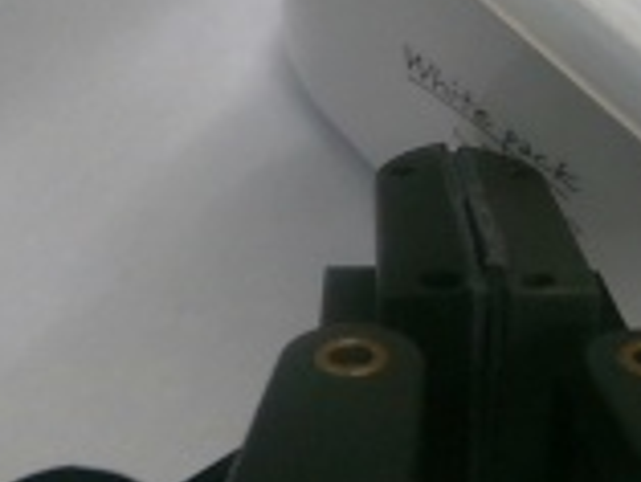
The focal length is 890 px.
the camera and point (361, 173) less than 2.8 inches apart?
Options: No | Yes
No
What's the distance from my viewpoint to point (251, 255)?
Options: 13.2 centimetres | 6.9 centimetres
13.2 centimetres
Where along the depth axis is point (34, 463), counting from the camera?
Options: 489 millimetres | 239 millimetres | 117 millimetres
117 millimetres
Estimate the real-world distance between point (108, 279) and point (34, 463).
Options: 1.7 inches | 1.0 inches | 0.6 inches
1.0 inches
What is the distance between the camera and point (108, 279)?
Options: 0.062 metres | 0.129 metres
0.129 metres
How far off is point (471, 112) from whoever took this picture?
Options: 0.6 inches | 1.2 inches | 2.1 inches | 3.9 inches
3.9 inches
